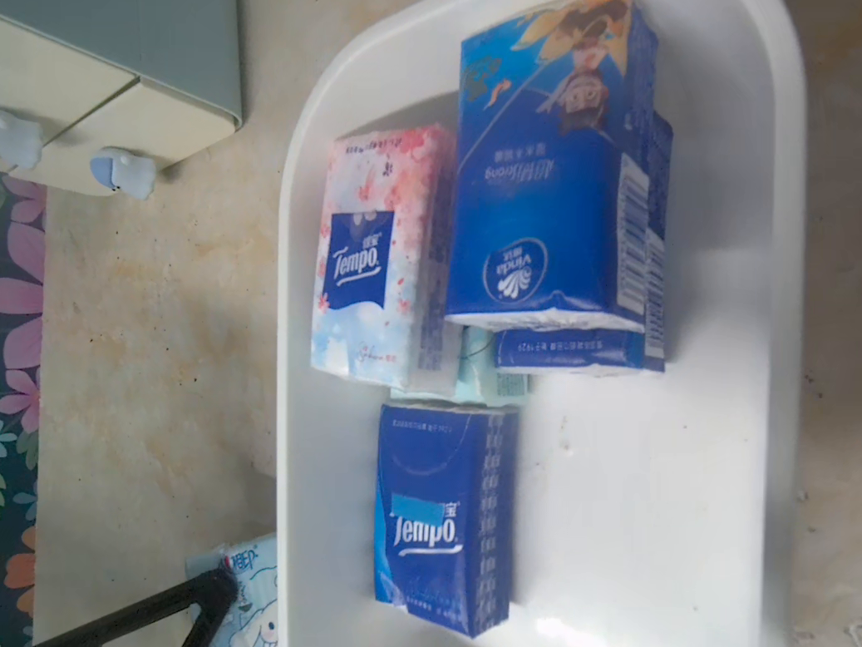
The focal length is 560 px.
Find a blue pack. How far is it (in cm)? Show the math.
Position in the image: (559, 72)
Opposite edges: (458, 153), (645, 160)
Size in the image = √((645 − 458)² + (160 − 153)²) = 187 px
Physical size ≈ 4.9 cm
Depth = focal length × physical size ÷ size in the image = 560 × 4.9 ÷ 187 = 14.7 cm
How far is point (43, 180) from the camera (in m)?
0.346
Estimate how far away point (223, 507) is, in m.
0.327
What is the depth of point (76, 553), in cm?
43.7
